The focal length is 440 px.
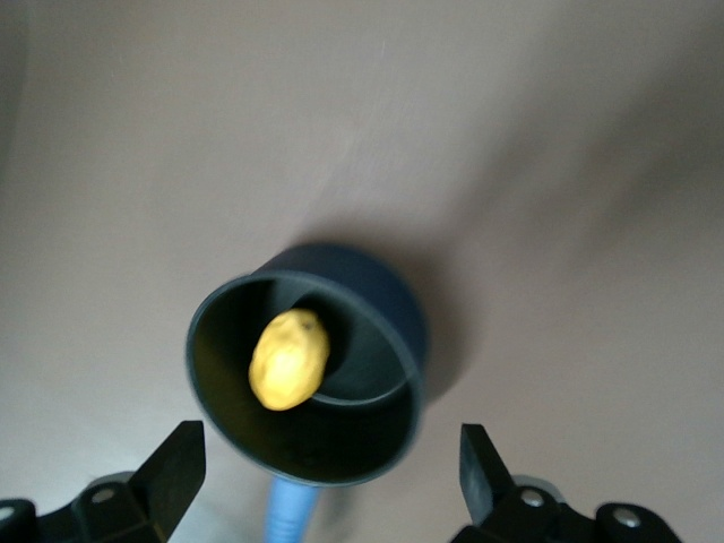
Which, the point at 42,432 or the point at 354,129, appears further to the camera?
the point at 42,432

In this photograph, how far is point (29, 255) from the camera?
1.445 ft

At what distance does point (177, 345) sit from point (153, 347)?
0.099 feet

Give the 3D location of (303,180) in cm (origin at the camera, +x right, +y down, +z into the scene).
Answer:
(-4.7, -7.1, 33.4)

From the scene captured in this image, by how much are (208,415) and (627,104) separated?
0.355m

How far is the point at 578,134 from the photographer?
10.80 inches

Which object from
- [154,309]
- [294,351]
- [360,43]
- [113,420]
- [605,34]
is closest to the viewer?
[605,34]

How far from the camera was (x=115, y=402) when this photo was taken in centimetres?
48.2

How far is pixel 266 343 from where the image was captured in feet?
1.081

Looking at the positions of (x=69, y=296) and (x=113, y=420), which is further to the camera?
(x=113, y=420)

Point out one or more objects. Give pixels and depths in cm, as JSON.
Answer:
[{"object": "pot", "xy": [386, 306], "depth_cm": 27.3}, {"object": "potato", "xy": [289, 359], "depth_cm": 32.3}]

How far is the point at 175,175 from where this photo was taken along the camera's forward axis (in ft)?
1.189

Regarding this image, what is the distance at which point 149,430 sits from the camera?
48.3 cm

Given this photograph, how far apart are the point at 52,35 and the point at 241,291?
0.257 metres

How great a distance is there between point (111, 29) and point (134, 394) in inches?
13.80

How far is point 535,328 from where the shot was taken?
32.6 cm

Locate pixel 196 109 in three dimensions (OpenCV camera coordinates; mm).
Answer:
(-131, -127, 337)

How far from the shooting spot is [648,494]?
1.141 feet
